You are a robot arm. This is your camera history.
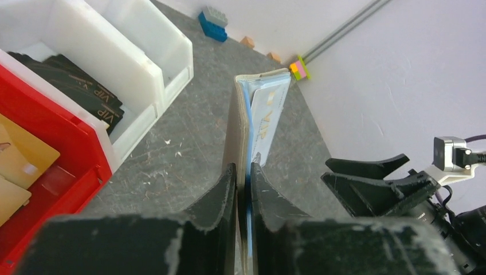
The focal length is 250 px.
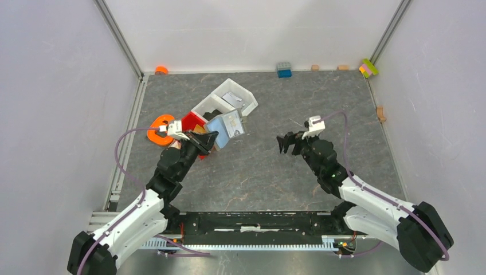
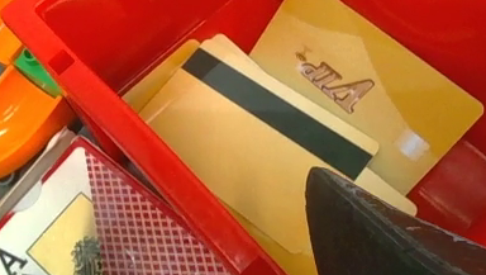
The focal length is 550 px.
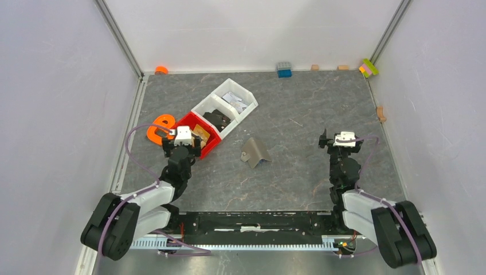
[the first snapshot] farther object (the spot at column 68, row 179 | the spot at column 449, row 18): The spot at column 449, row 18
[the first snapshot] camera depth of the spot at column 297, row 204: 55 cm
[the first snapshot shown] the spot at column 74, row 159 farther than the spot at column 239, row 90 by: 10 cm
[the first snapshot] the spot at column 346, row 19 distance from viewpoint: 83 cm
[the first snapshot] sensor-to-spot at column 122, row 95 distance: 34 cm
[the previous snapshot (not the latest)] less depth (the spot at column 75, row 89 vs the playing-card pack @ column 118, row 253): The spot at column 75, row 89
